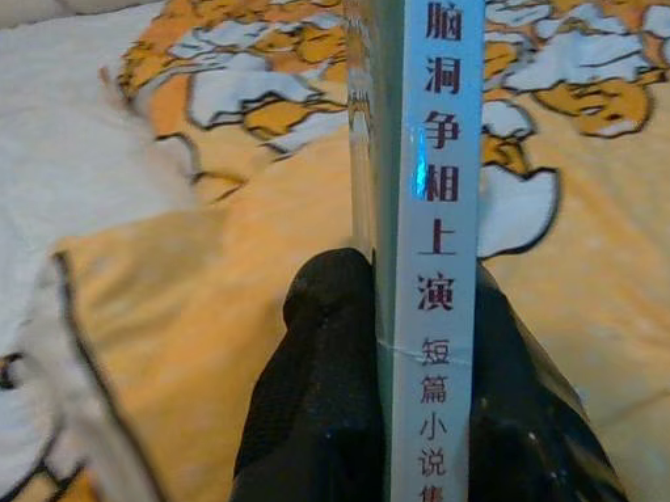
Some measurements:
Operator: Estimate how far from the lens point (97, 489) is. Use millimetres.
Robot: about 297mm
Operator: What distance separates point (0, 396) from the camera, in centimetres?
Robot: about 33.6cm
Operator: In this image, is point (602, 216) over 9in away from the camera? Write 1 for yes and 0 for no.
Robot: 1
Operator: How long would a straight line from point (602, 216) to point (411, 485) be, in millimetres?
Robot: about 399mm
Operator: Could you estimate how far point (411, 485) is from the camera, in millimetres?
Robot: about 61mm
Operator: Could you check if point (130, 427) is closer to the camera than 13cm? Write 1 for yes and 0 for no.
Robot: 0
